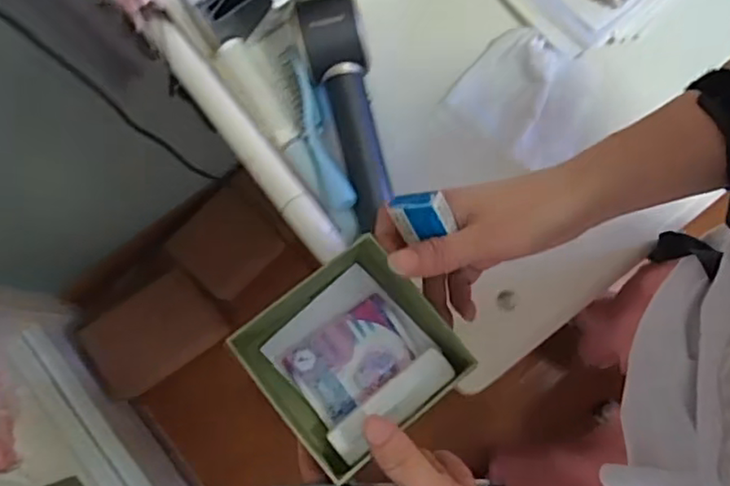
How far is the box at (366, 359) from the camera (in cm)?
37.5
